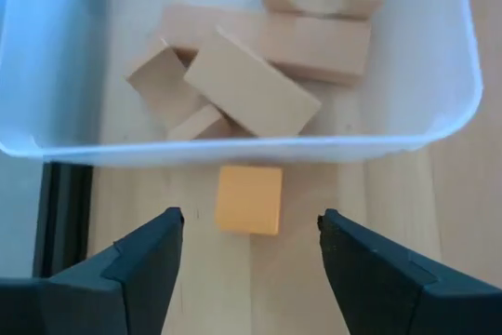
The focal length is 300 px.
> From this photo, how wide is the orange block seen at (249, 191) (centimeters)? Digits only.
2.9
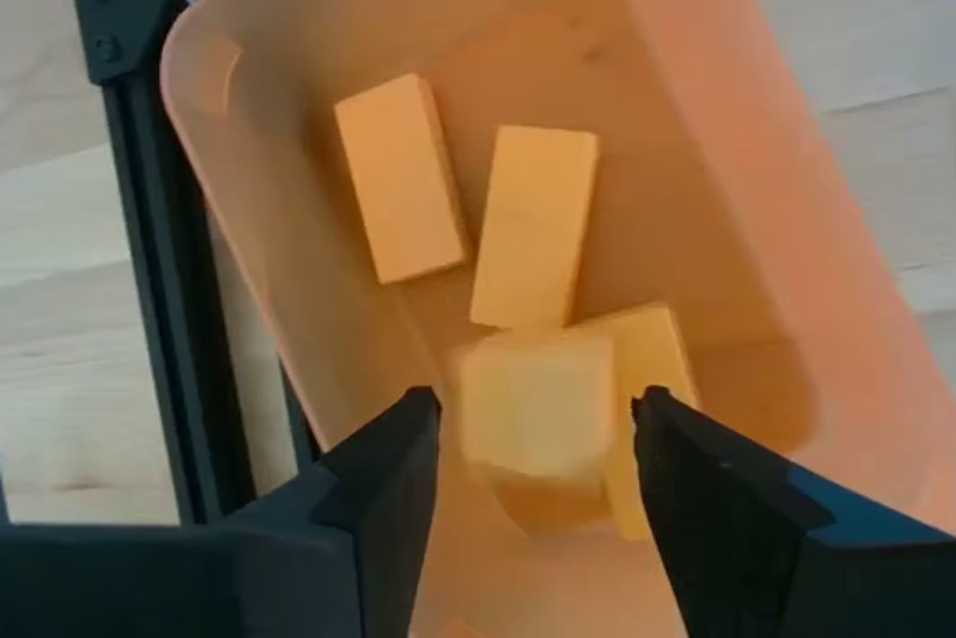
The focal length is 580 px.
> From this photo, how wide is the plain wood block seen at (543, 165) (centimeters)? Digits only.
3.0
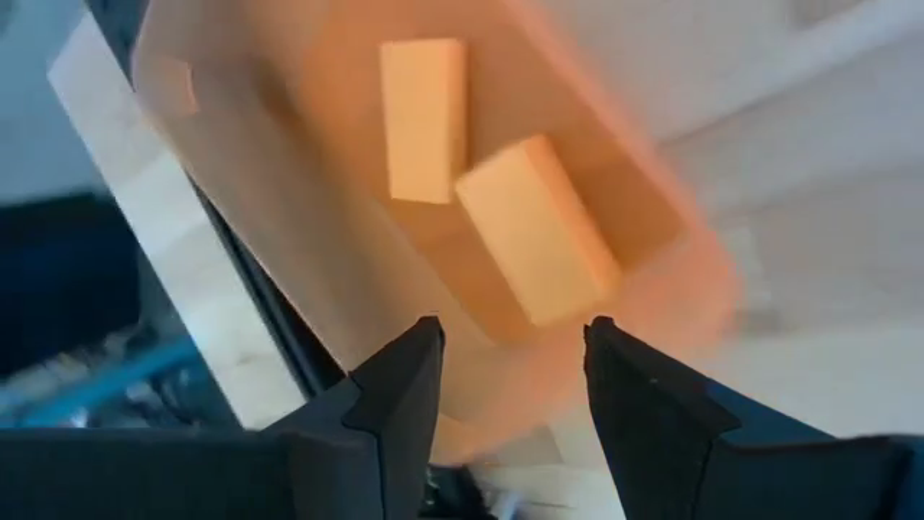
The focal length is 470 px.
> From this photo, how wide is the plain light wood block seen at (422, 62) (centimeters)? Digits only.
3.2
